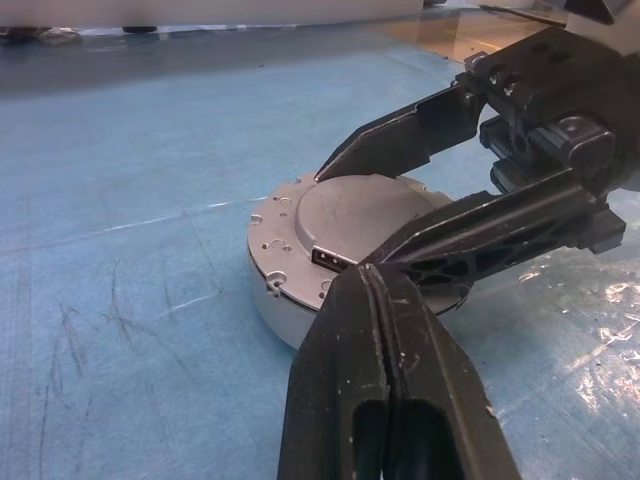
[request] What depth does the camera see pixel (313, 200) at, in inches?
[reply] 6.3in
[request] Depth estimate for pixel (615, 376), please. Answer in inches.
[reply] 5.9in
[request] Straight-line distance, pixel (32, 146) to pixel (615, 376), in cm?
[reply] 37.9cm
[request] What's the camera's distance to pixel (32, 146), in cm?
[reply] 29.0cm
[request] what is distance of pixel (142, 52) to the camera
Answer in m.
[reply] 0.491m
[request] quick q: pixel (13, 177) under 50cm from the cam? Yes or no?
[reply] yes
